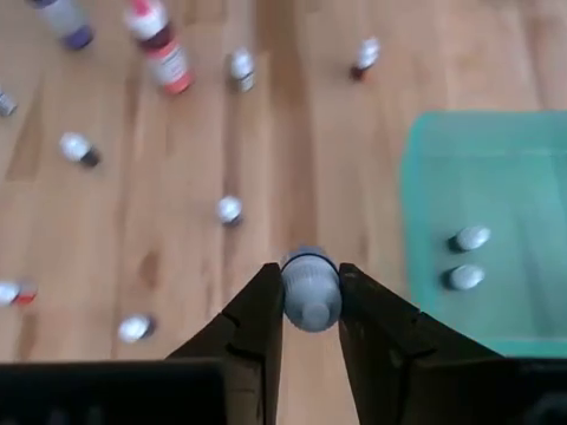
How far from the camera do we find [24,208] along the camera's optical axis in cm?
35.8

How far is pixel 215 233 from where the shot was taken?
349 mm

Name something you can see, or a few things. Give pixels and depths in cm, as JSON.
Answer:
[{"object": "small bottle", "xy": [311, 287], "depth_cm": 9.6}]

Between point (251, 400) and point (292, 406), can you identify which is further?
point (292, 406)

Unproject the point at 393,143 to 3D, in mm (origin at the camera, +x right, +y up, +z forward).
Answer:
(106, 66, 369)

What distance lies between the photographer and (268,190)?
35.9 cm

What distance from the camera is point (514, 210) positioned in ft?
1.151

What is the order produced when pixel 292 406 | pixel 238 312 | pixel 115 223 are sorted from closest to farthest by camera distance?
pixel 238 312 → pixel 292 406 → pixel 115 223

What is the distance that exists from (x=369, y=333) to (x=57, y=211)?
0.366 metres

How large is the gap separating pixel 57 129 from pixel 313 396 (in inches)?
13.96

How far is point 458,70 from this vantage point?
39.0cm

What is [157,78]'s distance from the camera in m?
0.393

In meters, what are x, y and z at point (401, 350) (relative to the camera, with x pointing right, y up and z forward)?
(0.019, -0.022, 0.062)

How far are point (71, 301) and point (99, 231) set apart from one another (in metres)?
0.066

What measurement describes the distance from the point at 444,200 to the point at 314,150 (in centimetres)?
12.9

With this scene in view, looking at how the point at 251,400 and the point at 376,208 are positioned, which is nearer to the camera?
the point at 251,400

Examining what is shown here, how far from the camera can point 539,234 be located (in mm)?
345

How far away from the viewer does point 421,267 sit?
33.9 centimetres
